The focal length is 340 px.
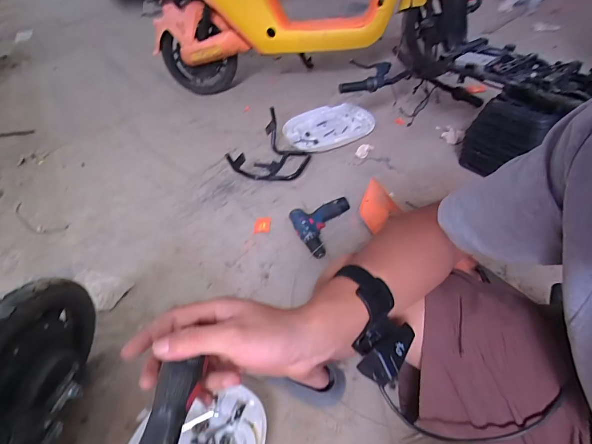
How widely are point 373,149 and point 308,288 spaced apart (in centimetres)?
65.3

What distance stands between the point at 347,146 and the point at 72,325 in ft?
3.42

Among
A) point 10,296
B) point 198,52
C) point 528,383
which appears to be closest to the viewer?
point 528,383

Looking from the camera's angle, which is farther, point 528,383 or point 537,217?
point 528,383

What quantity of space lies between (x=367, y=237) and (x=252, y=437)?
0.59m

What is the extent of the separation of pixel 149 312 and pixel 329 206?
0.59m

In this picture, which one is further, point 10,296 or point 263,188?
point 263,188

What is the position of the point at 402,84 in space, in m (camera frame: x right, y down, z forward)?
(0.456, -0.591, 1.475)

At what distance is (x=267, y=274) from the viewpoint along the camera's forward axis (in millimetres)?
969

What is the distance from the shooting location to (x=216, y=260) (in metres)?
1.02

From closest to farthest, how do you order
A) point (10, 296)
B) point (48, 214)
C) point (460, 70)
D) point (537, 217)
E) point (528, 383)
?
point (537, 217) < point (528, 383) < point (10, 296) < point (460, 70) < point (48, 214)

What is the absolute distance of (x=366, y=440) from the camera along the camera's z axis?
0.67 metres

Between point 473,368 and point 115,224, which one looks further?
point 115,224

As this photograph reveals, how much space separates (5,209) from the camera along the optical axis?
1304 millimetres

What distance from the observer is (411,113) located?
4.797ft

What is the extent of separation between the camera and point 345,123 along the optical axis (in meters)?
1.44

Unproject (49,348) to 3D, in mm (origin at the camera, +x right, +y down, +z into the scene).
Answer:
(-464, 237, 646)

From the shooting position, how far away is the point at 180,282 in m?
0.97

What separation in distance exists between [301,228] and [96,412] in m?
0.66

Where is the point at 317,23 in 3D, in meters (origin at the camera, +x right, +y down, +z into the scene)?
(0.099, -0.903, 1.561)

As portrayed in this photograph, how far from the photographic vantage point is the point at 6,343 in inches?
21.53

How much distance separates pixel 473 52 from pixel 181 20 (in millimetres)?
1172

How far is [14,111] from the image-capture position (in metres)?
1.64
